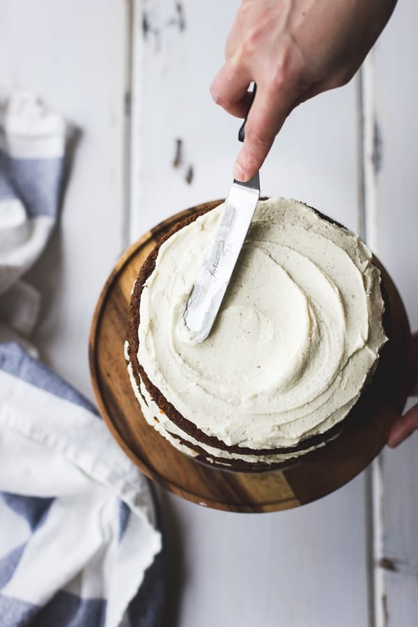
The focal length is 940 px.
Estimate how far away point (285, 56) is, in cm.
62.8
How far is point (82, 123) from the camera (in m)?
0.97
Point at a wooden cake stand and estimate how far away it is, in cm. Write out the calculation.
Location: (228, 482)
Opposite edges: (92, 368), (379, 449)
Size in pixels = √((379 − 92)² + (449 − 368)²) = 298 px
True size ≈ 25.7 cm
Distance from the camera = focal length × true size / size in pixels = 940 × 25.7 / 298 = 81.1 cm
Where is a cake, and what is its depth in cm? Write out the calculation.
Location: (257, 340)
Opposite edges: (165, 438), (355, 235)
Size in pixels = √((355 − 165)² + (438 − 235)²) = 278 px
True size ≈ 21.1 cm
Distance from the camera = focal length × true size / size in pixels = 940 × 21.1 / 278 = 71.3 cm
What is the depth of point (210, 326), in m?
0.70
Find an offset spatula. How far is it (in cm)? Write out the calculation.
Location: (221, 254)
Opposite edges: (194, 342), (255, 87)
Size in pixels = √((255 − 194)² + (342 − 87)²) = 262 px
True size ≈ 19.6 cm
Distance from the camera = focal length × true size / size in pixels = 940 × 19.6 / 262 = 70.3 cm
